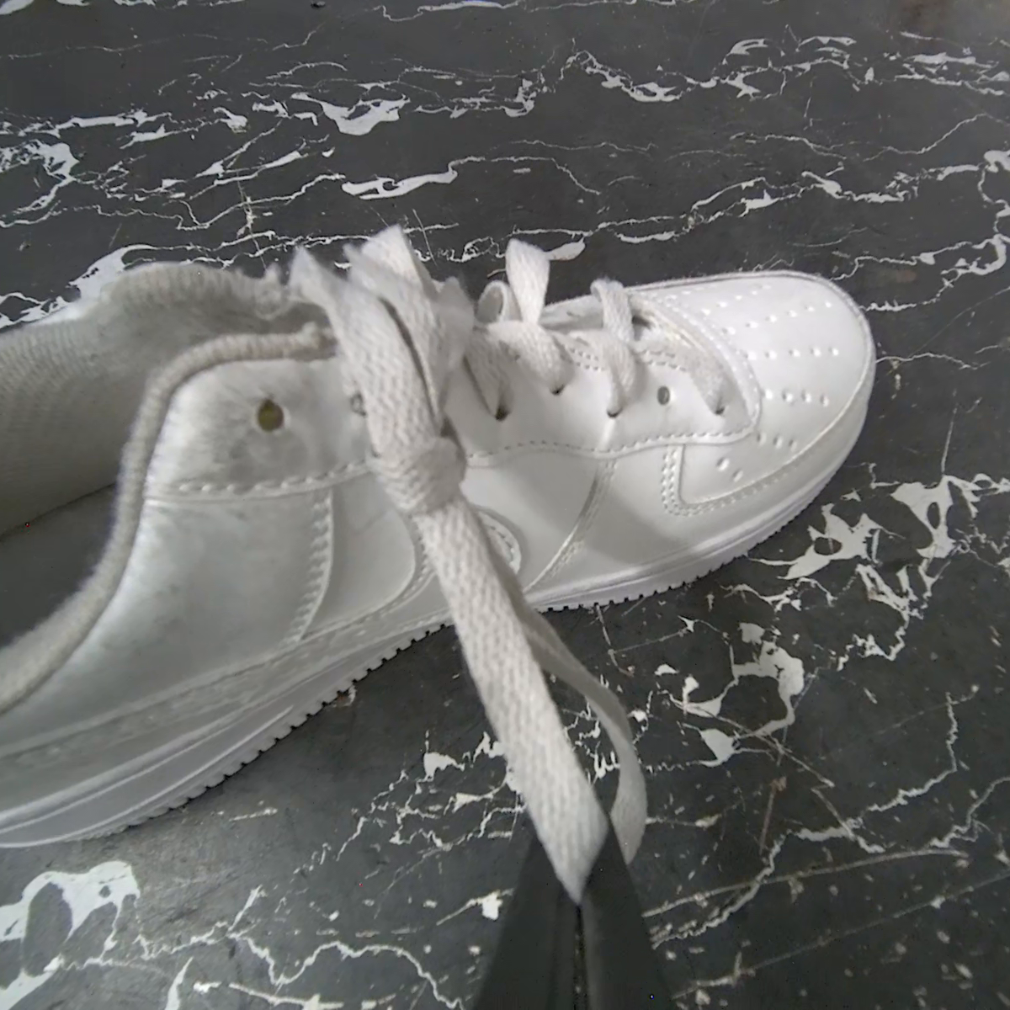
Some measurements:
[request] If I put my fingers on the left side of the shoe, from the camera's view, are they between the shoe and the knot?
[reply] no
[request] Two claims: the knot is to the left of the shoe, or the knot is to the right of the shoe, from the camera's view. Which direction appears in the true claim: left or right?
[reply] right
